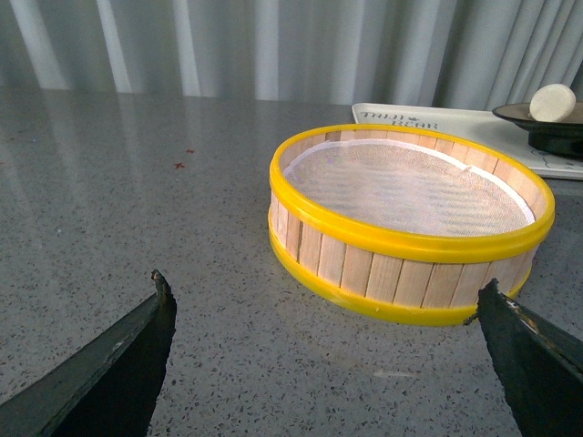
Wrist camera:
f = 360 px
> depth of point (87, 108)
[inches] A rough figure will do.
around 25 in
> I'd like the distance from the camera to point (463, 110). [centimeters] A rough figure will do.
around 69 cm
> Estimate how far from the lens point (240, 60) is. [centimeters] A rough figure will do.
around 70 cm
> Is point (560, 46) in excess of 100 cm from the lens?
no
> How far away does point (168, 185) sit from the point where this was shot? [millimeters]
around 391 mm
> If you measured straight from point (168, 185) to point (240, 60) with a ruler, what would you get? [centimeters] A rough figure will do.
around 41 cm
